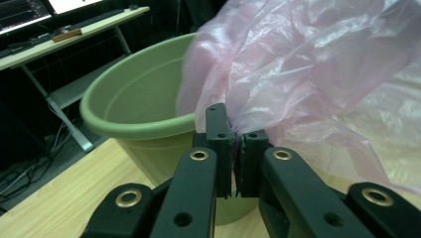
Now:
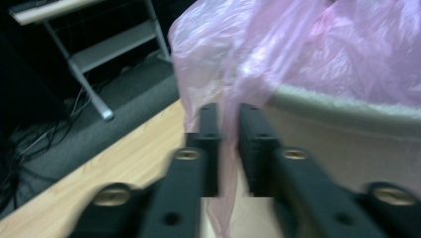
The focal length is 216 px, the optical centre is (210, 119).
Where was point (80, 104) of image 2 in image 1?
[61, 139]
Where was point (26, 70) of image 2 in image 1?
[3, 112]
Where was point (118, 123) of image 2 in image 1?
hidden
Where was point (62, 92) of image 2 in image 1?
[42, 129]
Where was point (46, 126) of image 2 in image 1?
[26, 164]
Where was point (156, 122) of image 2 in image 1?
[104, 147]
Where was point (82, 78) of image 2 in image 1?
[62, 114]
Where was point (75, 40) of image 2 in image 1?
[54, 79]
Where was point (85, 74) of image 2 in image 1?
[65, 110]
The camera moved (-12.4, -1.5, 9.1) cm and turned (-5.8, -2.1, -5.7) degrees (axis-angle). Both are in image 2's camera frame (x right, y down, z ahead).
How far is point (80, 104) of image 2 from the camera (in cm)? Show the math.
Same point in image 1: (61, 139)
Lens distortion: small
With the camera's turn undone = (61, 139) rotated by (5.8, 2.1, 5.7) degrees = (72, 103)
Shift in x = 72 − 80 = -8 px, too small to triangulate
Depth ≈ 173.8 cm
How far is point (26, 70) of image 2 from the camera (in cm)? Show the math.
Same point in image 1: (3, 112)
Lens distortion: small
With the camera's turn undone = (3, 112) rotated by (5.8, 2.1, 5.7) degrees = (18, 71)
Shift in x = 18 − 26 = -8 px, too small to triangulate
Depth ≈ 117.3 cm
